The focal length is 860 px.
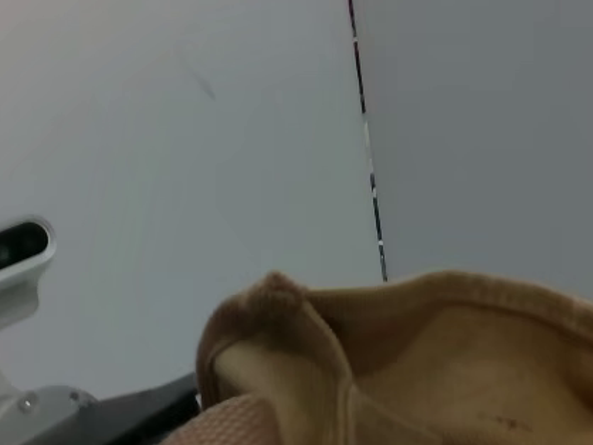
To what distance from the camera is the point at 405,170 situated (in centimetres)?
86.0

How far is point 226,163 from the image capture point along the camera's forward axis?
2.796 ft

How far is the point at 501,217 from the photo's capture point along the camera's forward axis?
761 mm

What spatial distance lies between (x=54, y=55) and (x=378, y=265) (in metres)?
0.386

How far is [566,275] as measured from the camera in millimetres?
708

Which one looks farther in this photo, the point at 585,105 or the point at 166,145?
the point at 166,145

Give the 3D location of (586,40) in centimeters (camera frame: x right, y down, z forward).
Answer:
(20.7, -13.0, 63.1)

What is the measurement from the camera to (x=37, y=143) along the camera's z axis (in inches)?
31.10

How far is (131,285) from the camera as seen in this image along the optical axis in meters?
0.821

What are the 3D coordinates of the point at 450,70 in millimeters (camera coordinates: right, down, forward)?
(137, -136, 781)

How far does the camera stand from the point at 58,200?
79.6cm

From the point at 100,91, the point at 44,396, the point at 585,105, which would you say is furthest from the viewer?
the point at 100,91

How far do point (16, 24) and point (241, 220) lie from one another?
277mm

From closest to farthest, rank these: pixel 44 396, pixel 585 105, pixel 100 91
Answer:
pixel 44 396, pixel 585 105, pixel 100 91

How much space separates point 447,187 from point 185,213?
0.830 ft

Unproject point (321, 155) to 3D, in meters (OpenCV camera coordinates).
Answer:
(0.026, -0.069, 0.888)

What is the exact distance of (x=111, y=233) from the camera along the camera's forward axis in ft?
2.669

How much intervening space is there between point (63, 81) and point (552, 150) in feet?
1.437

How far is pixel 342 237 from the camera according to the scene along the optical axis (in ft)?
2.946

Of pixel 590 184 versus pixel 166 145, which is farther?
pixel 166 145

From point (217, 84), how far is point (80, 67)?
0.132 meters

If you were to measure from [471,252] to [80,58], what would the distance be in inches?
15.99

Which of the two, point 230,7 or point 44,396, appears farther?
point 230,7
